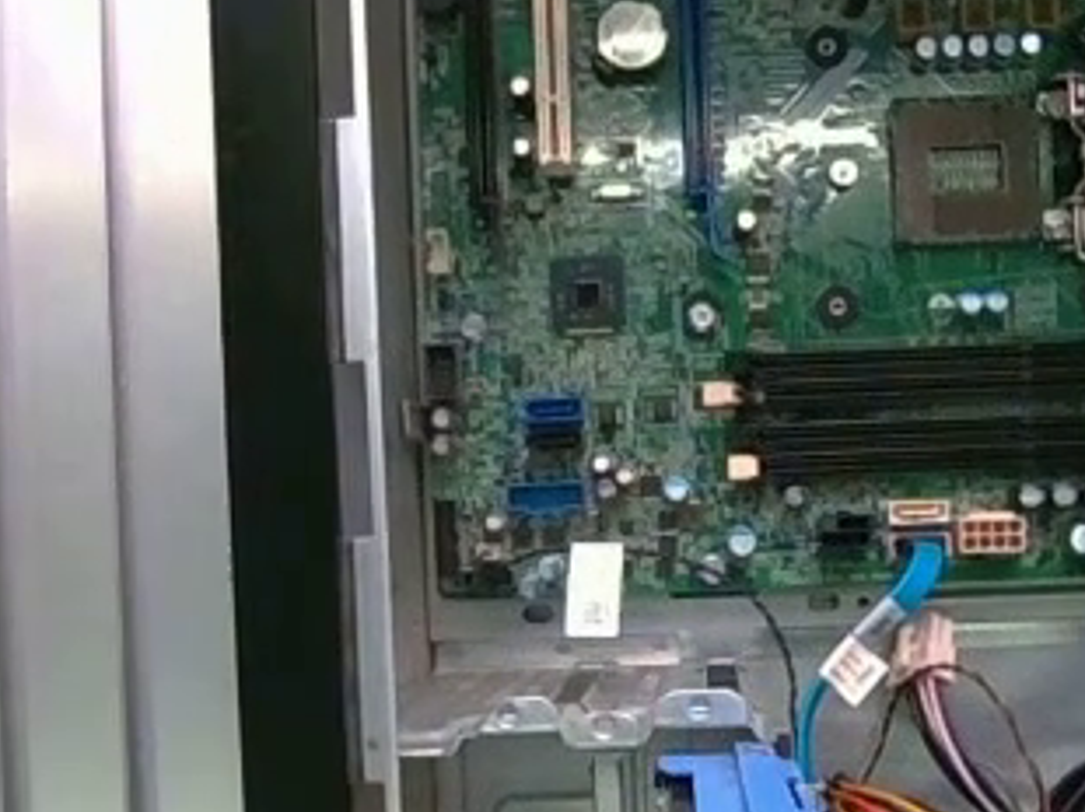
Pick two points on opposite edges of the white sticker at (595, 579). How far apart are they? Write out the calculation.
True span: about 2.4 cm
Edge pixels: (592, 638), (597, 544)
Span in pixels = sqrt((597 - 592)^2 + (638 - 544)^2) = 94 px
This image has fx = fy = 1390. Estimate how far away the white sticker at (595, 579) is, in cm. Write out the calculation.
Distance = focal length * true span / span in pixels = 1390 * 2.4 / 94 = 35.5 cm
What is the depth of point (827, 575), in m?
0.40
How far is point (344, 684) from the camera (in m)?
0.24
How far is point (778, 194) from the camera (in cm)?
39.7
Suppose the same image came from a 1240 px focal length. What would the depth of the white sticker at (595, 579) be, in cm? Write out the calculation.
Distance = focal length * true span / span in pixels = 1240 * 2.4 / 94 = 31.7 cm
